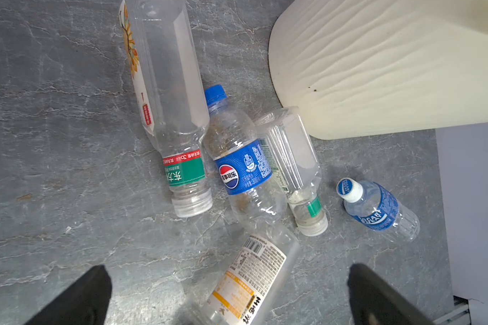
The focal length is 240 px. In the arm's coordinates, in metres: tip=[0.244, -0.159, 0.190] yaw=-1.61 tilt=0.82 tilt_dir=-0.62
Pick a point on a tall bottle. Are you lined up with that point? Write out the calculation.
Tall bottle: pixel (153, 18)
Spot straight below the gripper: (133, 228)
Error right in the picture ≈ -0.006 m (measured parallel to the ground, though from here the point appears right of the landing spot)
Error up in the picture ≈ 0.180 m
Picture right, in the arm's axes = (cos(yaw), sin(yaw)) = (cos(-1.61), sin(-1.61)) = (-0.039, -0.999)
Picture up, in the arm's axes = (-sin(yaw), cos(yaw)) = (0.999, -0.039)
Move = error right × picture right + error up × picture up = -0.006 × (-0.039, -0.999) + 0.180 × (0.999, -0.039) = (0.180, -0.001) m
New position = tip + move = (0.244, -0.159) + (0.180, -0.001) = (0.424, -0.160) m
Length of the move = √(0.180² + (-0.001)²) = 0.180 m
Lined up (within 0.02 m)? 0.180 ≥ 0.02, so no
